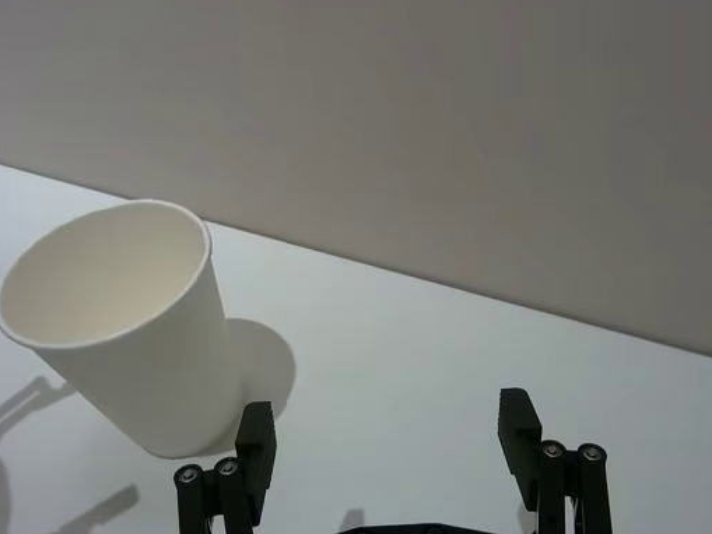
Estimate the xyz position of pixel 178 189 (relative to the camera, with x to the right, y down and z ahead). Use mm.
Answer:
(-136, -60, 425)

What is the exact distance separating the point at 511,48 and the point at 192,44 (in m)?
0.18

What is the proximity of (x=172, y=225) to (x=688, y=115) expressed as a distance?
230 mm

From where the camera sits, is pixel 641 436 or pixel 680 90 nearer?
pixel 680 90

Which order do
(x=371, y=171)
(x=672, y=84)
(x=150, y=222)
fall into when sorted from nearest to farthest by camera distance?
(x=672, y=84), (x=150, y=222), (x=371, y=171)

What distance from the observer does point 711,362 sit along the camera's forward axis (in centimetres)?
30.0

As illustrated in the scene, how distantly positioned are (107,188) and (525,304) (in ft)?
1.15

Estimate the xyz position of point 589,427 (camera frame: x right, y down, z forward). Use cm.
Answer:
(12.2, 8.4, 28.4)

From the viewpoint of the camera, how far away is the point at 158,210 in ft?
0.85

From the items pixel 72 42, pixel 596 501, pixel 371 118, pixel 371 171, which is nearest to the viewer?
pixel 596 501

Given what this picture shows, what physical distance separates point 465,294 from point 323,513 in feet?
0.52

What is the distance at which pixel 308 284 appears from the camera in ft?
1.24

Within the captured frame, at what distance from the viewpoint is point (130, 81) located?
0.36 metres

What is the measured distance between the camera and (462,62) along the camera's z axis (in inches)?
9.79

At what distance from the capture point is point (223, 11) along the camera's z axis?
29.1 centimetres

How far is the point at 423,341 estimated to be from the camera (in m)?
0.33

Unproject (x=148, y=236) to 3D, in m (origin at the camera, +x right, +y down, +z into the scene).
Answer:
(-0.100, -0.015, 0.267)

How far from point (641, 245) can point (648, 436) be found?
9.8cm

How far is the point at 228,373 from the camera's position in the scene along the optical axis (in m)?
0.29

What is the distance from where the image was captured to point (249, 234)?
16.53 inches

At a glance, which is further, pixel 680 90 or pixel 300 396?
pixel 300 396

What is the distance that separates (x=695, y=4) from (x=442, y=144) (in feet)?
0.41

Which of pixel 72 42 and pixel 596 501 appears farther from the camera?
pixel 72 42
